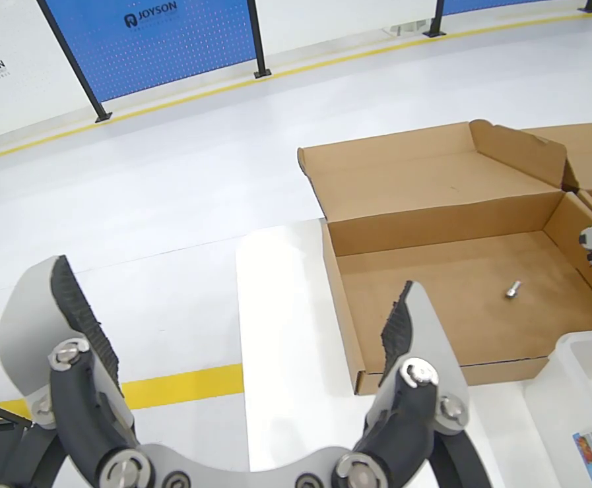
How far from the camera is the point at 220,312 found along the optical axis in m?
1.18

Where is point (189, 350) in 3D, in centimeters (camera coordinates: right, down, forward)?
(-37.9, 38.4, 107.2)

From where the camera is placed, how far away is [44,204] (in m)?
1.74

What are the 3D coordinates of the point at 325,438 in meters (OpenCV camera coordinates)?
(0.032, 0.199, 0.316)

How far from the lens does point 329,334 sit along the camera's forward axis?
406 mm

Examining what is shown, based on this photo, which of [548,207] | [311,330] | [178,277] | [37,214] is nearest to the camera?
[311,330]

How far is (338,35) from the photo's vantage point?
255.5cm

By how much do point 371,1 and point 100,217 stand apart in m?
2.42

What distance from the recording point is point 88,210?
1.65 metres

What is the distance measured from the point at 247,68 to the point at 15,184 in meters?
2.01

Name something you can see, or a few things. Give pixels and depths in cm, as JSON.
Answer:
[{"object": "bolt", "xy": [511, 290], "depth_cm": 42.8}]

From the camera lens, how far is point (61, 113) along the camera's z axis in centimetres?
237.5

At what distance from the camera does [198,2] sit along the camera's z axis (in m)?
2.16

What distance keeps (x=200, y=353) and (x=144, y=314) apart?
31.3 centimetres

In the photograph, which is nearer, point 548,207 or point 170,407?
point 548,207

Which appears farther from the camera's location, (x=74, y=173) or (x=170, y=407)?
(x=74, y=173)

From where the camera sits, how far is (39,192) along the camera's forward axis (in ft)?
6.04

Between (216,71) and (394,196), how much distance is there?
263.2 cm
